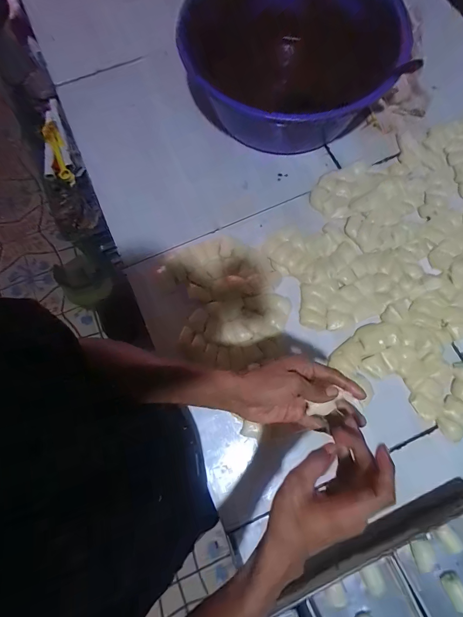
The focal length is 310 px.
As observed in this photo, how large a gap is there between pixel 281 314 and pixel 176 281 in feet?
0.69

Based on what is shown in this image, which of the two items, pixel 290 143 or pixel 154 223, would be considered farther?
pixel 154 223

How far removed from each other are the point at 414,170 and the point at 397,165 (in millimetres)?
36

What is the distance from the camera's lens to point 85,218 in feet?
2.64

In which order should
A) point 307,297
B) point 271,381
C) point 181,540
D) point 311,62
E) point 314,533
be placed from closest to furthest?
point 314,533 < point 271,381 < point 181,540 < point 307,297 < point 311,62

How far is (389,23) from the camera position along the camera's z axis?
27.76 inches

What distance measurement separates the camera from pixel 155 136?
0.99 metres

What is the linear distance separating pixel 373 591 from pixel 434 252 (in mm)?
575

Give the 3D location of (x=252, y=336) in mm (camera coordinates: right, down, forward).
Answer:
(38, 51, 565)

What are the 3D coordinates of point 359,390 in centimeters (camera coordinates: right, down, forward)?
(14.9, 9.6, 35.6)

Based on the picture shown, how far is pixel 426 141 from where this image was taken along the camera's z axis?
64.0 centimetres

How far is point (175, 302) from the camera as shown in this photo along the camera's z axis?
58.7 cm

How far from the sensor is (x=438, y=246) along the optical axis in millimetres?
586

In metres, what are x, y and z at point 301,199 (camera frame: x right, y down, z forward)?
(0.152, -0.235, 0.656)

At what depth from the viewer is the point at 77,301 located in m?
1.49

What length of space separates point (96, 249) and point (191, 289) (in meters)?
0.95

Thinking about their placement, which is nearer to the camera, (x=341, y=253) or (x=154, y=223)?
(x=341, y=253)

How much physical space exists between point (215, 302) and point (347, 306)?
0.816 feet

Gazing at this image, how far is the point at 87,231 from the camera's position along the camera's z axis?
814 millimetres

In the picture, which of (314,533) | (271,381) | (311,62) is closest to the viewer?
(314,533)

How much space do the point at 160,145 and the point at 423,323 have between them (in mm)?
923

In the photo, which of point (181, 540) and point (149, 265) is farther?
point (149, 265)

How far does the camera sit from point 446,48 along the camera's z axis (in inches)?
29.84
